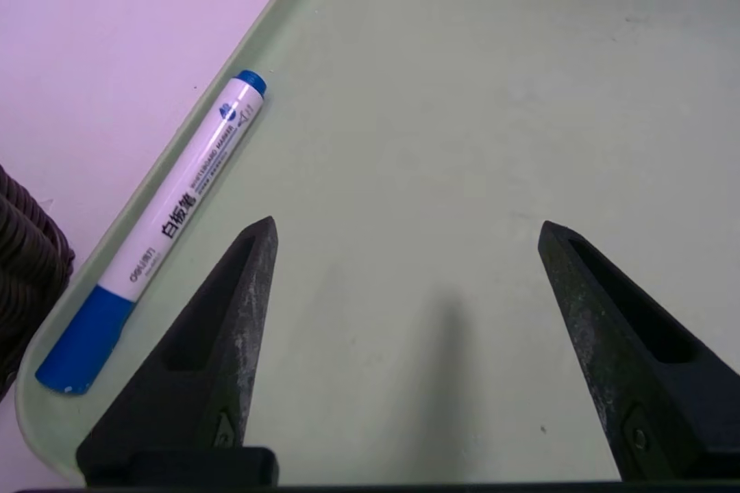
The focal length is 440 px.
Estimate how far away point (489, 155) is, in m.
0.186
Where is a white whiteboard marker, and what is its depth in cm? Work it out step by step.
Location: (171, 219)
Endpoints: (55, 391), (261, 77)
Size in pixels = √((261 − 55)² + (391 − 77)²) = 376 px
Physical size ≈ 14.9 cm
Distance from the camera = focal length × physical size ÷ size in pixels = 440 × 14.9 ÷ 376 = 17.4 cm
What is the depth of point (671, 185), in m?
0.175
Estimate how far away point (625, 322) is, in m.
0.085
